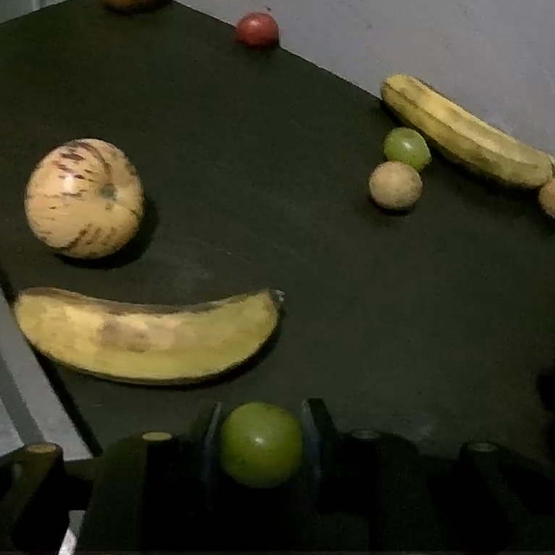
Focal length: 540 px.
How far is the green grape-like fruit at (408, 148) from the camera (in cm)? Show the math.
Physical span ≈ 2.9 cm
Edge pixels: (385, 139), (431, 157)
Apparent span = √((431 - 385)² + (157 - 139)²) = 49 px
Depth = focal length · physical span / apparent span = 540 · 2.9 / 49 = 32.0 cm
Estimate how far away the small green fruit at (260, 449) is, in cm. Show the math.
Physical span ≈ 2.4 cm
Edge pixels: (260, 489), (262, 402)
Apparent span = √((262 - 260)² + (489 - 402)²) = 87 px
Depth = focal length · physical span / apparent span = 540 · 2.4 / 87 = 14.9 cm
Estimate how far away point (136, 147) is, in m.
0.302
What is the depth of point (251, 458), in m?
0.136
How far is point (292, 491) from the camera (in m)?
0.185
